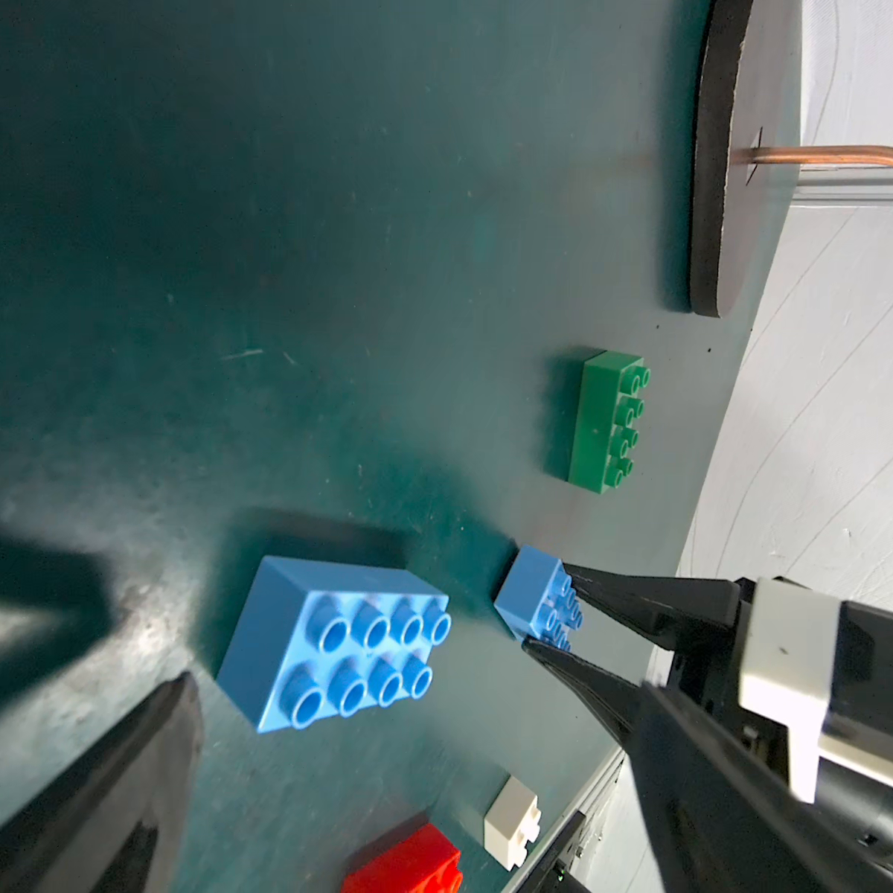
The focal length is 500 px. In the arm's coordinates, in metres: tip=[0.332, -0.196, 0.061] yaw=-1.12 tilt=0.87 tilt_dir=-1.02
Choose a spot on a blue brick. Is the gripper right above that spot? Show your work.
Blue brick: at (338, 630)
Spot straight below the gripper: (318, 639)
Offset right in the image ~ 0.006 m
Offset up in the image ~ -0.002 m
Image right, in the arm's axes = (cos(yaw), sin(yaw)) = (cos(-1.12), sin(-1.12)) = (0.436, -0.900)
Image up, in the arm's axes = (-sin(yaw), cos(yaw)) = (0.900, 0.436)
Move = offset right * image right + offset up * image up = 0.006 * (0.436, -0.900) + (-0.002) * (0.900, 0.436) = (0.001, -0.006) m
Target = tip + move = (0.332, -0.196) + (0.001, -0.006) = (0.333, -0.202) m
Length of the move = sqrt(0.001**2 + (-0.006)**2) = 0.006 m
Lined up (within 0.02 m)? 0.006 < 0.02, so yes
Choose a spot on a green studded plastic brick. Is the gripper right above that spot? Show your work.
Green studded plastic brick: at (616, 373)
Spot straight below the gripper: (318, 639)
Offset right in the image ~ 0.176 m
Offset up in the image ~ 0.019 m
Image right, in the arm's axes = (cos(yaw), sin(yaw)) = (cos(-1.12), sin(-1.12)) = (0.436, -0.900)
Image up, in the arm's axes = (-sin(yaw), cos(yaw)) = (0.900, 0.436)
Move = offset right * image right + offset up * image up = 0.176 * (0.436, -0.900) + 0.019 * (0.900, 0.436) = (0.094, -0.150) m
Target = tip + move = (0.332, -0.196) + (0.094, -0.150) = (0.426, -0.346) m
Length of the move = sqrt(0.094**2 + (-0.150)**2) = 0.177 m
Lined up (within 0.02 m)? 0.177 >= 0.02, so no
